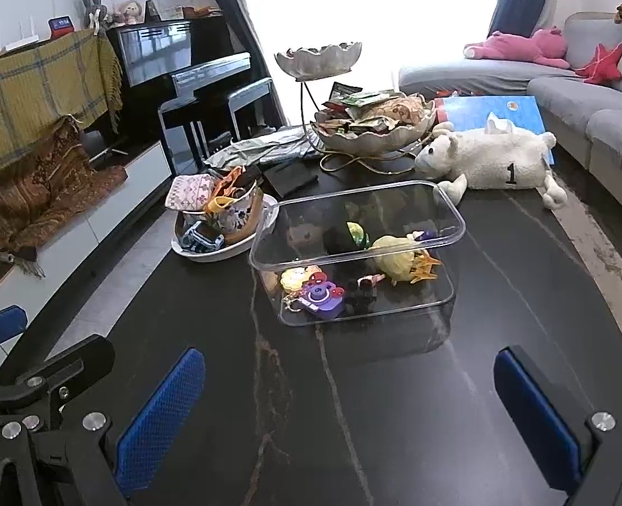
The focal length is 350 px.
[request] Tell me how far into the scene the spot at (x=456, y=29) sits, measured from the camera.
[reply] Depth: 213.2 cm.
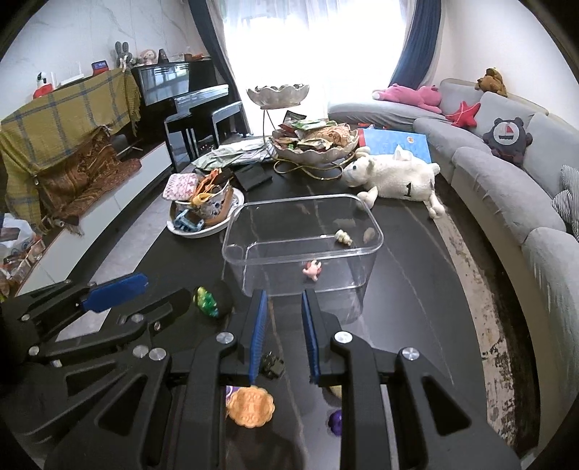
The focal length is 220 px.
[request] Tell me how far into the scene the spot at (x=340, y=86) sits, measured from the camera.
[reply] Depth: 213.9 cm.
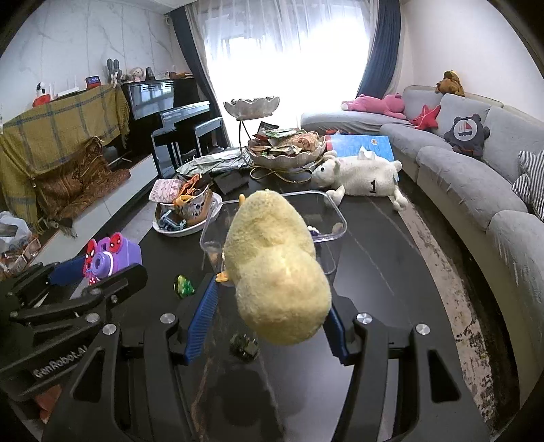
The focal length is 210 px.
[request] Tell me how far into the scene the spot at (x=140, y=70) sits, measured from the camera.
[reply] Depth: 147.5 cm.
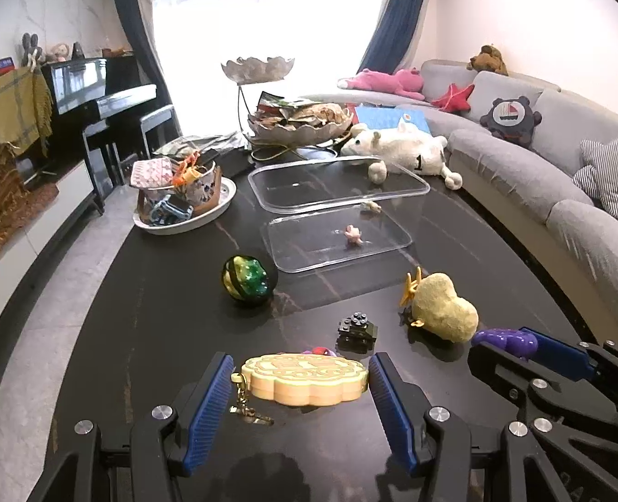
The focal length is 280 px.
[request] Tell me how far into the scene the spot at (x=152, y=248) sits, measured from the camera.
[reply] Depth: 42.1 cm.
